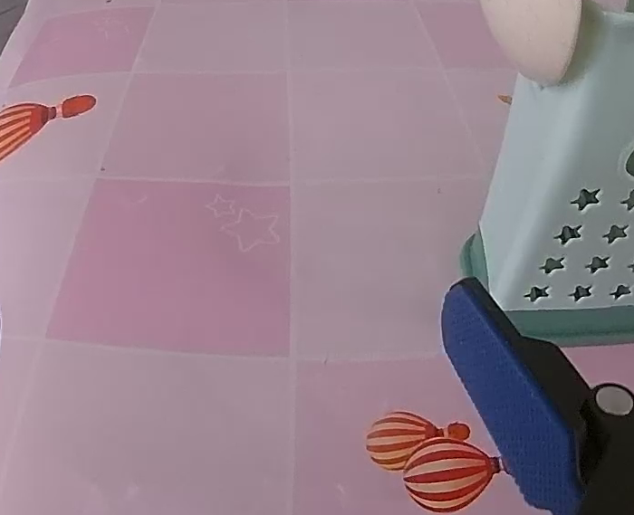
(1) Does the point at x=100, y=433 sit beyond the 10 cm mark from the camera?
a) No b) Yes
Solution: b
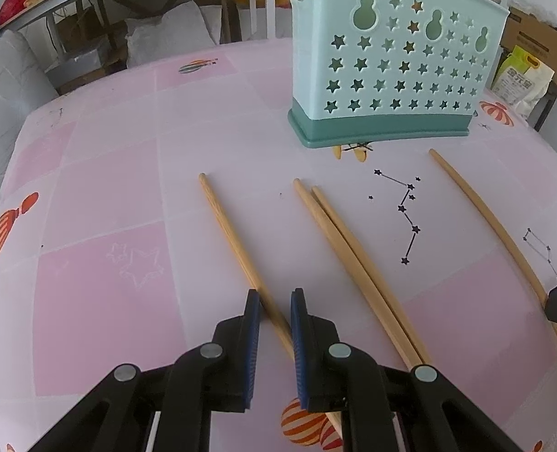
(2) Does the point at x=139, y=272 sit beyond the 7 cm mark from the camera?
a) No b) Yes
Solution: b
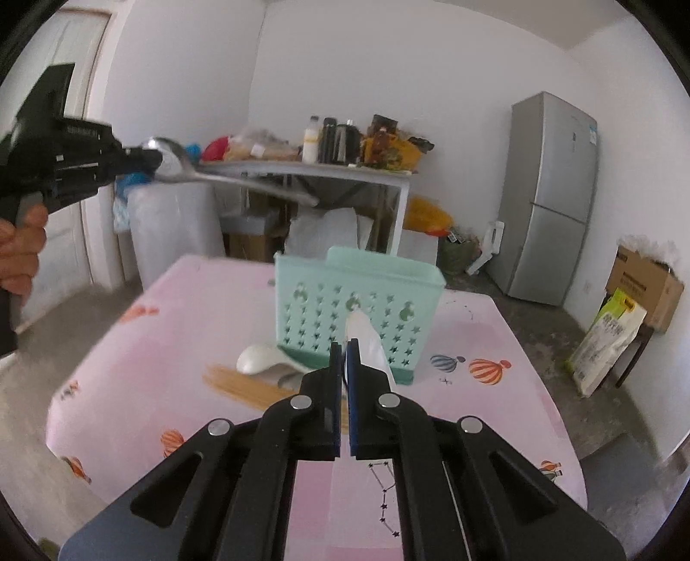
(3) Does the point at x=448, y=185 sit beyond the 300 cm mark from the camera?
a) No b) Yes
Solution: a
